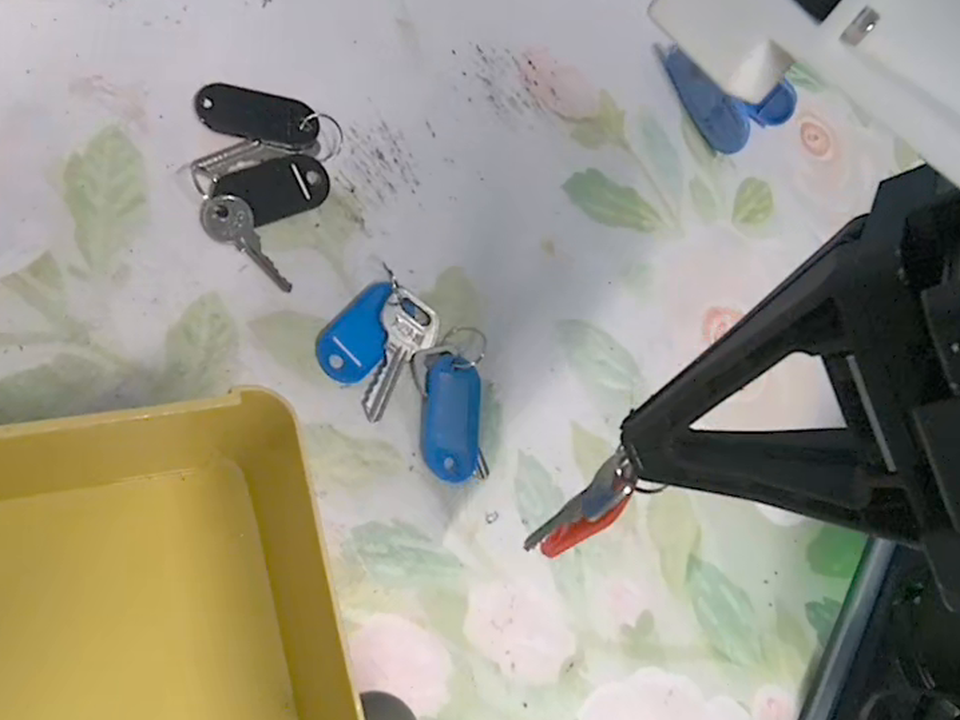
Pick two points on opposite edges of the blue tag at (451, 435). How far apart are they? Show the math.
Physical size: about 4.7 cm
Opposite edges: (450, 482), (453, 354)
Size in the image = sqrt((453 - 450)^2 + (482 - 354)^2) = 128 px
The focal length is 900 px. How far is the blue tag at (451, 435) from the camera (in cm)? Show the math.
Distance = focal length * physical size / size in the image = 900 * 4.7 / 128 = 33.0 cm
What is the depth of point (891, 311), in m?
0.187
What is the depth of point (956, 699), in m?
0.385
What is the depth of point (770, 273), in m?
0.447
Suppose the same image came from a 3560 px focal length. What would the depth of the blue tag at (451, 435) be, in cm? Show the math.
Distance = focal length * physical size / size in the image = 3560 * 4.7 / 128 = 130.7 cm
